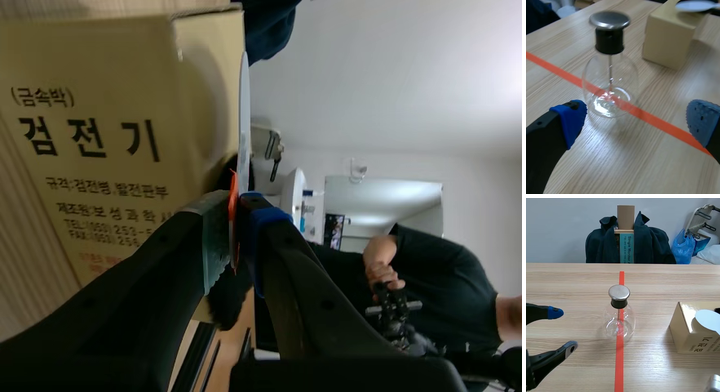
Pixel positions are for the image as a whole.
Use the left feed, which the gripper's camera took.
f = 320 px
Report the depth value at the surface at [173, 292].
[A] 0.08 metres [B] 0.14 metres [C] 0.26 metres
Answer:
A
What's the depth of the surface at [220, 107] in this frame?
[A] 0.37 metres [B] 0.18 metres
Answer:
B
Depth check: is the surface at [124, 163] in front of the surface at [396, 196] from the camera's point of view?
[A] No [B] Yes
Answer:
B
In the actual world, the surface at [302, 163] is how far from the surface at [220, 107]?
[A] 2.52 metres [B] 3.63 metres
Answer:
A
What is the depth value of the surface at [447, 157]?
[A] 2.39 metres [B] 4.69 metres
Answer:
A
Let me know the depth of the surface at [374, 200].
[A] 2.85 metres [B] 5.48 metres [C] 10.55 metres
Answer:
A
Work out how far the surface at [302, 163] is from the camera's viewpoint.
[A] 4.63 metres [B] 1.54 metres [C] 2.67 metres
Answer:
C
